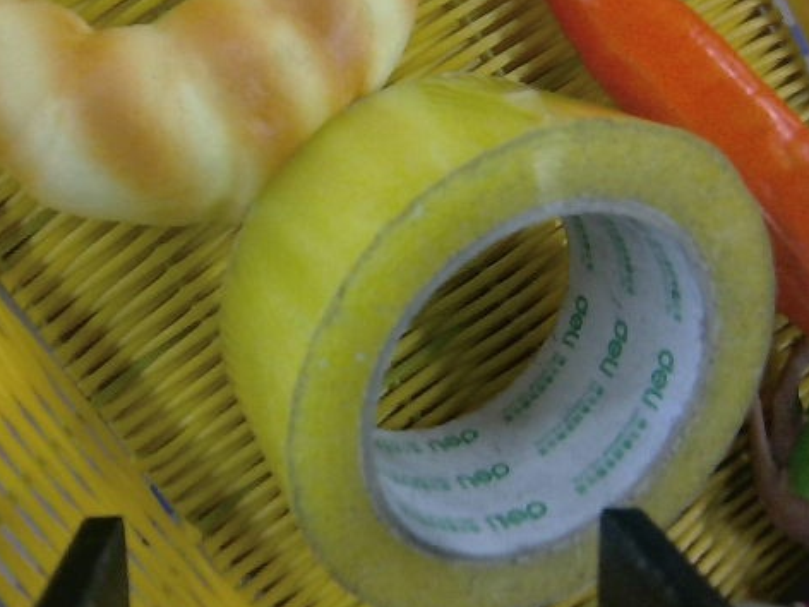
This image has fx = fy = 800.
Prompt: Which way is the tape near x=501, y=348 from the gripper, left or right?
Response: right

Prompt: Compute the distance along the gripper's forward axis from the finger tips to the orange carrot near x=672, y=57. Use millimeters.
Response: 51 millimeters

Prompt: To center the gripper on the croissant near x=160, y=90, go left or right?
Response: left

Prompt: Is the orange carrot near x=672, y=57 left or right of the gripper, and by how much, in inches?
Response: 3.2 inches to the right

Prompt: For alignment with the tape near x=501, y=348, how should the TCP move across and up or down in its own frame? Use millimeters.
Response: 44 millimeters to the right, 23 millimeters up

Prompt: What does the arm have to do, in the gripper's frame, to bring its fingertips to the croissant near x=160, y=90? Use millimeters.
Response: 40 millimeters to the left, 89 millimeters up, 10 millimeters forward

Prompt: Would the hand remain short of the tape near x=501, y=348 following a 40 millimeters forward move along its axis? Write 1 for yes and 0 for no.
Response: 1

